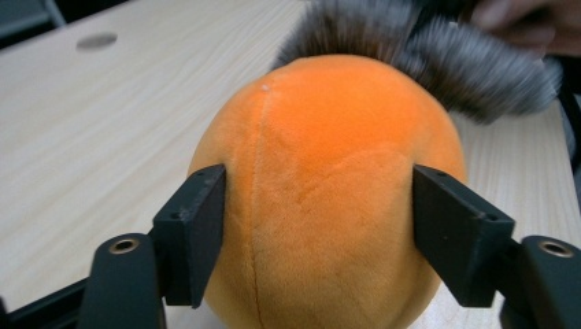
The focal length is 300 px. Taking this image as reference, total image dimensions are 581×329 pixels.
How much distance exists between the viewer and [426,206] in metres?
0.084

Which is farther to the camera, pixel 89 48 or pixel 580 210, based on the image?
pixel 89 48

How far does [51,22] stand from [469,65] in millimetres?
2159

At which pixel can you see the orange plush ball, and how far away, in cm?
(321, 184), 8.5 cm

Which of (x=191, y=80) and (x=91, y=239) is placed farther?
(x=191, y=80)

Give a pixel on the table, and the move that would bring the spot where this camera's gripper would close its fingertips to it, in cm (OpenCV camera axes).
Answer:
(88,137), offset (-18.2, -3.1, 13.9)

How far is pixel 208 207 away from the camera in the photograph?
77 mm

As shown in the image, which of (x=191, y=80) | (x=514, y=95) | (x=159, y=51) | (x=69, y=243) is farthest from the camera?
(x=159, y=51)

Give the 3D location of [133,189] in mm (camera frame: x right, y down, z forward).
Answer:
(-112, 18, 211)

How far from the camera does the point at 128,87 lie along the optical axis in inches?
12.09

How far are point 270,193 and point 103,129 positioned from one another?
0.238 meters

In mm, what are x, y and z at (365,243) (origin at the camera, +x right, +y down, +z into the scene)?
(21, 22, 82)

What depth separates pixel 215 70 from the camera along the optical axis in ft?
1.068

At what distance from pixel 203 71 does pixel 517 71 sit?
28.0 centimetres

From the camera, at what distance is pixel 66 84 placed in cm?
31.3

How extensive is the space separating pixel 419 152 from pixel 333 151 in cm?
3.0

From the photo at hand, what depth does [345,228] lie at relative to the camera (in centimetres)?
8.3

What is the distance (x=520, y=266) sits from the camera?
6.1 centimetres

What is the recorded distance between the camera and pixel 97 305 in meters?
0.048
